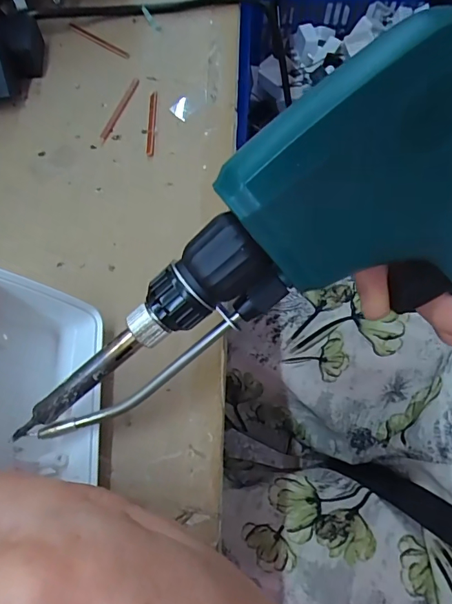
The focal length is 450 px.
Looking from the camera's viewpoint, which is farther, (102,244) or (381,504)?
(381,504)

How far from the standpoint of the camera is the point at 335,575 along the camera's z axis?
0.295 metres

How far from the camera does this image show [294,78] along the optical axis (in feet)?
2.936

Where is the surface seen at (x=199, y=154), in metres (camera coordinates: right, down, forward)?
(-0.014, -0.075, 0.227)

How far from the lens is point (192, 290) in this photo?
12.9 cm

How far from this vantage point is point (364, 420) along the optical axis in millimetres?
370

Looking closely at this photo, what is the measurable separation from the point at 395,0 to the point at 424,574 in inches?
40.98

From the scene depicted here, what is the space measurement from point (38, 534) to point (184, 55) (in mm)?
257

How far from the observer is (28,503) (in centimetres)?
8.8

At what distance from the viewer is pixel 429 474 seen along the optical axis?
31.6 centimetres

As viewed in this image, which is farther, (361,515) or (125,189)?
(361,515)

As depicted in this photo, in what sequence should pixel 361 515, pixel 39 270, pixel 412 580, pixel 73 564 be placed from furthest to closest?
pixel 361 515, pixel 412 580, pixel 39 270, pixel 73 564

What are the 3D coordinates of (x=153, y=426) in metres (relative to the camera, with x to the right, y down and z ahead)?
(-0.028, 0.048, 0.172)

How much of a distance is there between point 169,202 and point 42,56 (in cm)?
12.7

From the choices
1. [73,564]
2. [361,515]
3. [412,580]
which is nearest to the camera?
[73,564]

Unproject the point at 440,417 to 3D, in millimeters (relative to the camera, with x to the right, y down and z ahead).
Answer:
(149, 80, 309)

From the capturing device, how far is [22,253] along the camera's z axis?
0.203 meters

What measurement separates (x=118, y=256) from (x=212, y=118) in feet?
0.314

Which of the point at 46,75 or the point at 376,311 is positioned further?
the point at 46,75

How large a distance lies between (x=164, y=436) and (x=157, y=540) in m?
0.084

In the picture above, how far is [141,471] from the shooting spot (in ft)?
0.538

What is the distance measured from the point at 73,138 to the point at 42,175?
27 millimetres

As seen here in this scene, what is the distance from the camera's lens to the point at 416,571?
0.295m
